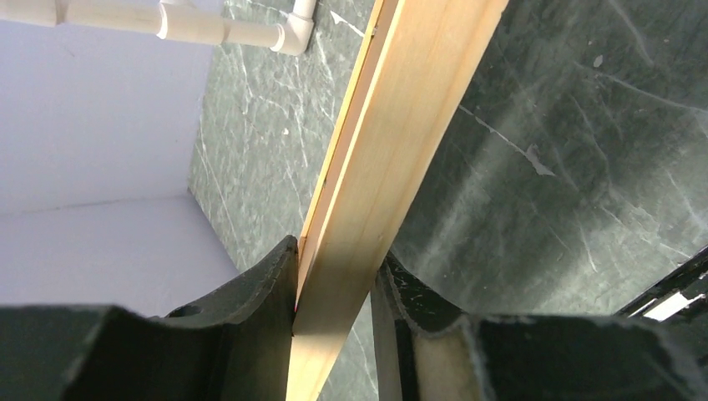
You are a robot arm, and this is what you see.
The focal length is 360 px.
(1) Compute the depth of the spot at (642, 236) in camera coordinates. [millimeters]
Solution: 261
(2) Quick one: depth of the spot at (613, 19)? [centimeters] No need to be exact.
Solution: 26
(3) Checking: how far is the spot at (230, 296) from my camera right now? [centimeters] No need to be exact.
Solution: 9
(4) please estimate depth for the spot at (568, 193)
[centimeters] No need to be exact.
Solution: 29
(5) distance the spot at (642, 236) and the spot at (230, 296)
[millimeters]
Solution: 298
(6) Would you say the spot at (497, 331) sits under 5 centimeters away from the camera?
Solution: Yes
